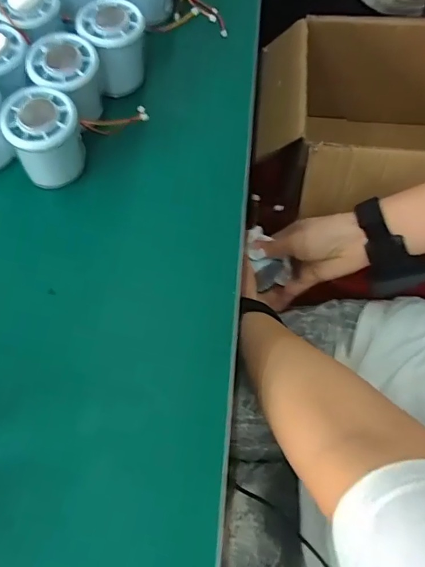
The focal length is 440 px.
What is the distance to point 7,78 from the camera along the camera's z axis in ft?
1.139

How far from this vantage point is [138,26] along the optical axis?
0.376m

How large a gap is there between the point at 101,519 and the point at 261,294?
1.049ft

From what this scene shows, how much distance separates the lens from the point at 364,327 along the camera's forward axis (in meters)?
0.472

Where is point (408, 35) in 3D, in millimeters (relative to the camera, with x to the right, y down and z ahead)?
(247, -320, 632)

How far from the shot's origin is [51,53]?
1.132 ft

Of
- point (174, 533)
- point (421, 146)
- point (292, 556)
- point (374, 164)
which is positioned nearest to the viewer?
point (174, 533)

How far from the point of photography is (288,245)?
0.491 metres

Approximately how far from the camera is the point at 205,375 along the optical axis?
423mm

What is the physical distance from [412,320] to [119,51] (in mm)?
366

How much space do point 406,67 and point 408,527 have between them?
640 millimetres

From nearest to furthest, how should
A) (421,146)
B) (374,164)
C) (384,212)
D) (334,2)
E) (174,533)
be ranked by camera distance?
(174,533), (384,212), (374,164), (334,2), (421,146)

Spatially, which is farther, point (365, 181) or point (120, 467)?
point (365, 181)

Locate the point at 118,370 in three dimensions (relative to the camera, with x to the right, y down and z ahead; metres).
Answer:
(-0.088, 0.081, 0.394)

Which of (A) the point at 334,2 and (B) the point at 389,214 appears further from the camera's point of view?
(A) the point at 334,2

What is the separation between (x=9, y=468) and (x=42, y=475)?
2.5 centimetres

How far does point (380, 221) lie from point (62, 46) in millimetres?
318

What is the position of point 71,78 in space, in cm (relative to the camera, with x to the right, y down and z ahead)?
(-11.5, -16.2, 34.5)

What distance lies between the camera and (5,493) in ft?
0.951

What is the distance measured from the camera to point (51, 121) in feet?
1.054

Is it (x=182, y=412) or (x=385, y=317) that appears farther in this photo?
(x=385, y=317)

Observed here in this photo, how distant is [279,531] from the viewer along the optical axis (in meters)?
0.410

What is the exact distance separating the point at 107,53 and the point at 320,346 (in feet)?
1.103
